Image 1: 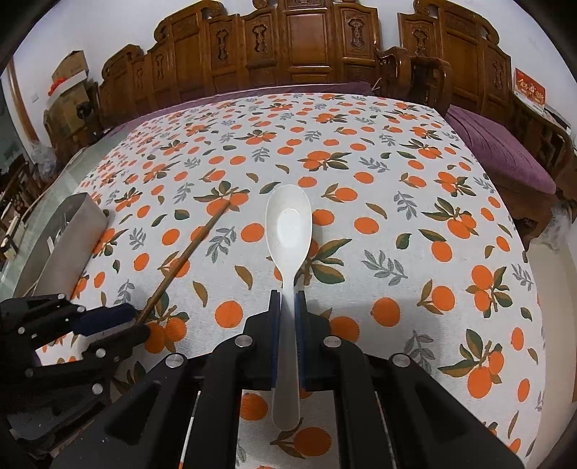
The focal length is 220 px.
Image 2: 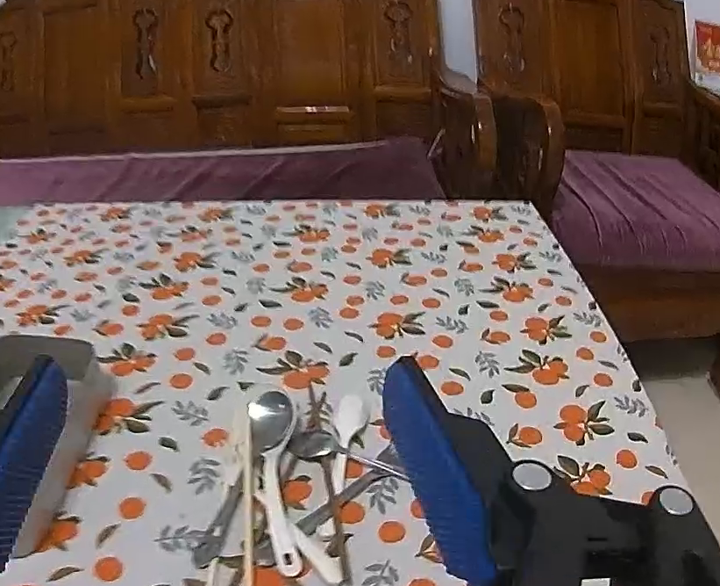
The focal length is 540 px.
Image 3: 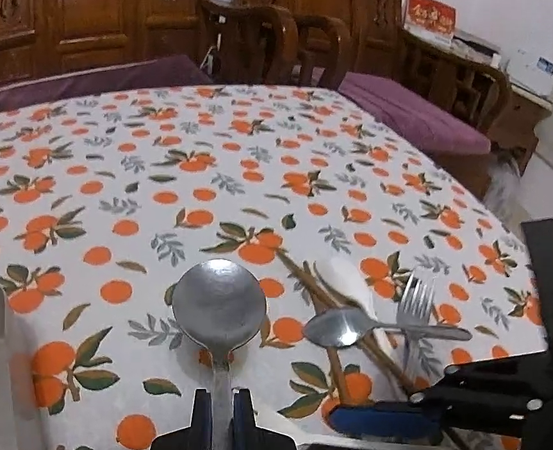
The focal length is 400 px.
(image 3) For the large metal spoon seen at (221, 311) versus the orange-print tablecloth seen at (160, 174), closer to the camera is the large metal spoon.
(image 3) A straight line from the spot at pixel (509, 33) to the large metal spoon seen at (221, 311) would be 223.6 centimetres long.
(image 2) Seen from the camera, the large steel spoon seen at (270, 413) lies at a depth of 43.2 centimetres.
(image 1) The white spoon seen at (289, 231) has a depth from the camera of 14.9 centimetres.
